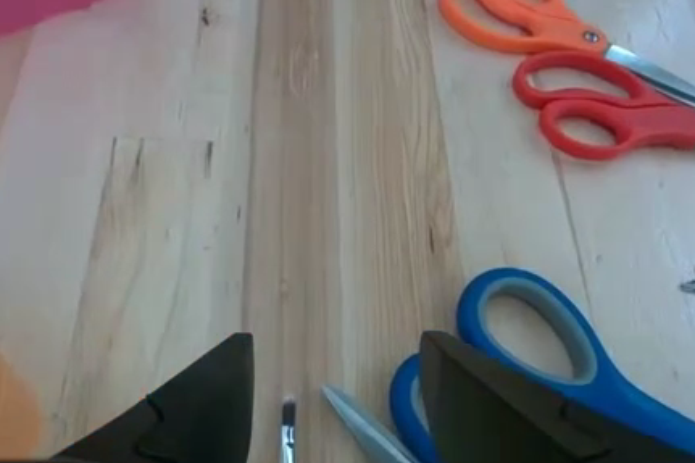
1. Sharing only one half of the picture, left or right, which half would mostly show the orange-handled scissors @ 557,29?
Right.
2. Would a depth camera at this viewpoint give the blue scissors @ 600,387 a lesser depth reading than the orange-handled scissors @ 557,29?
Yes.
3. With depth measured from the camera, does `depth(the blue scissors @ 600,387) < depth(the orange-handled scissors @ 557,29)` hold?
Yes.
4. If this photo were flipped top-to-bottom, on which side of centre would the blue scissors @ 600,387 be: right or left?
Right.
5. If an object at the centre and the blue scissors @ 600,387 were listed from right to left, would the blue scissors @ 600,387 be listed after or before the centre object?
Before.
